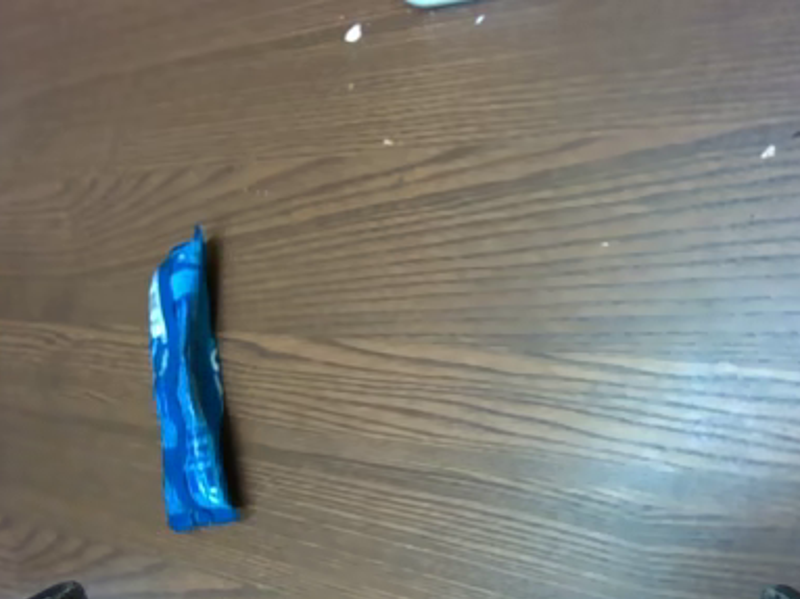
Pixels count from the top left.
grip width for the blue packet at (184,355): 4.3 cm
